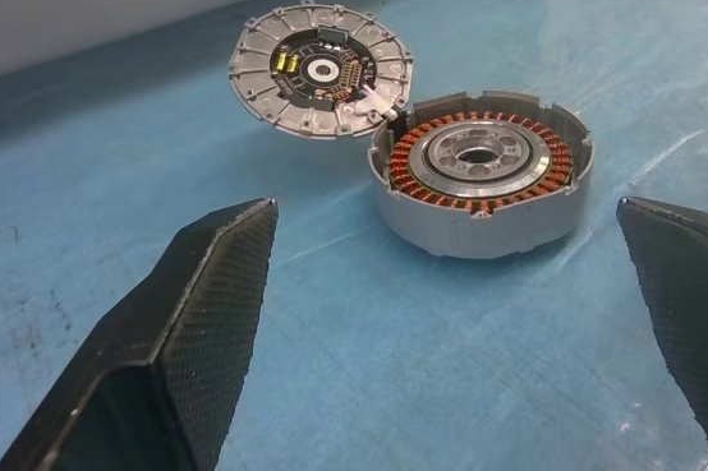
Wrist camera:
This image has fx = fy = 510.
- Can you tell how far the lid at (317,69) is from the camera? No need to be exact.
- Roughly 0.25 m
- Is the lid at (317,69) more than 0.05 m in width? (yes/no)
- Yes
